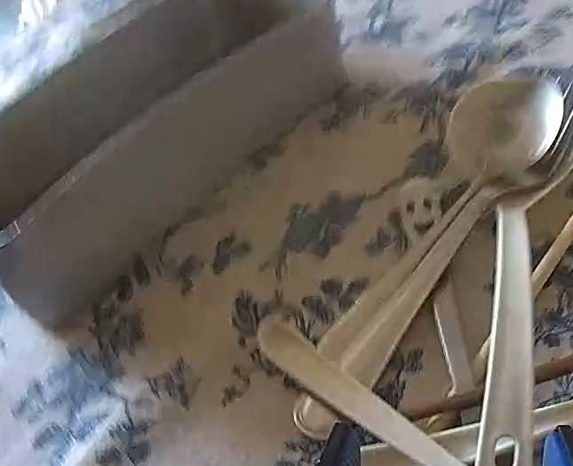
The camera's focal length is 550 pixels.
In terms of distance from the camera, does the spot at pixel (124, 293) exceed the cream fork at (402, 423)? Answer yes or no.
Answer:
Yes.
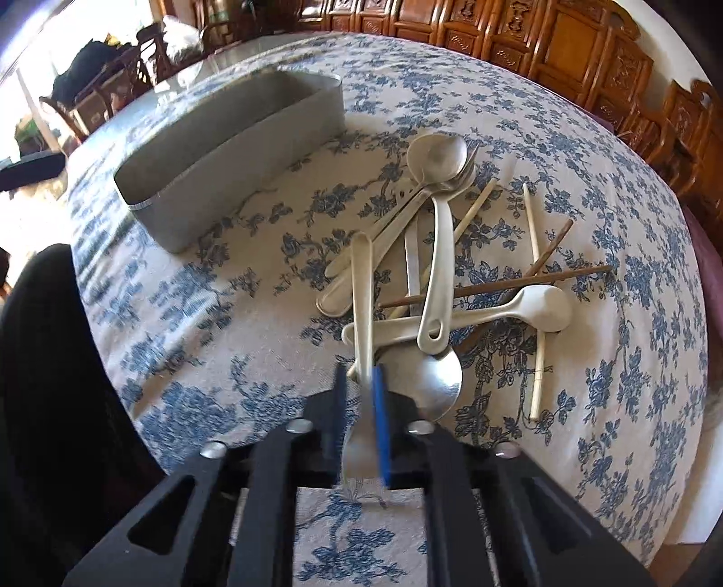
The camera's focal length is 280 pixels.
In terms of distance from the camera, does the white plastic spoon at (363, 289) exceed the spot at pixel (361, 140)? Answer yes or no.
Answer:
No.
